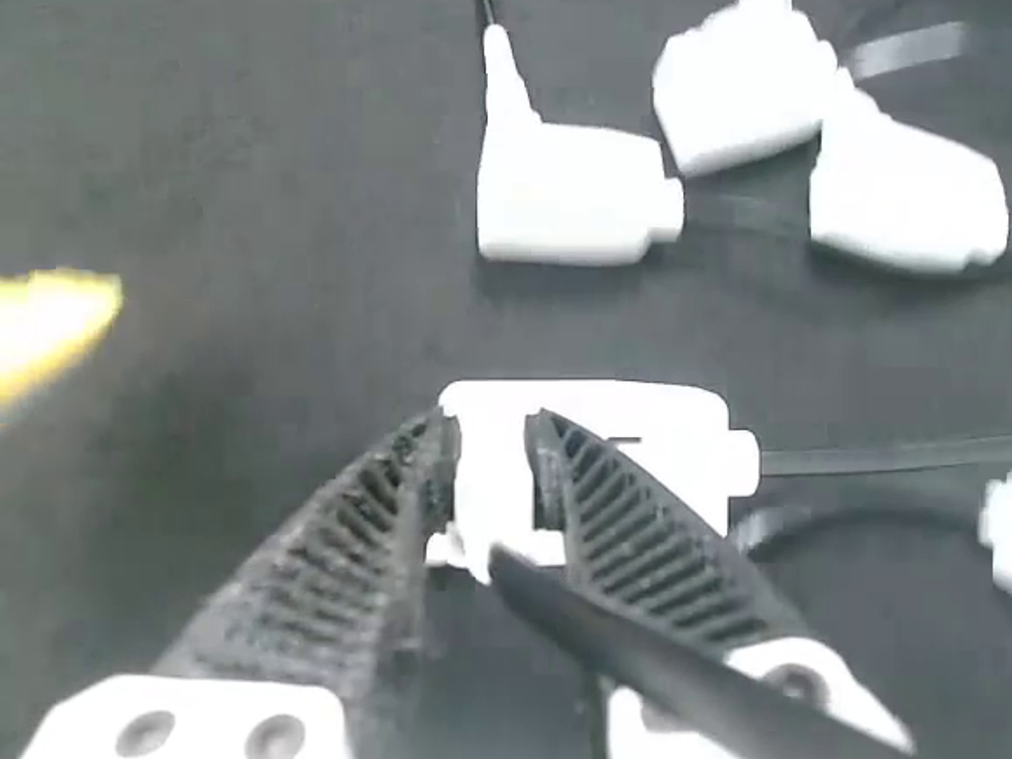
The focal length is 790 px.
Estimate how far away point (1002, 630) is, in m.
0.221
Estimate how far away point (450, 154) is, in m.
0.235
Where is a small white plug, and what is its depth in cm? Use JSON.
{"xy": [902, 198], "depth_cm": 23.1}
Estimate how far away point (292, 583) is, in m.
0.089
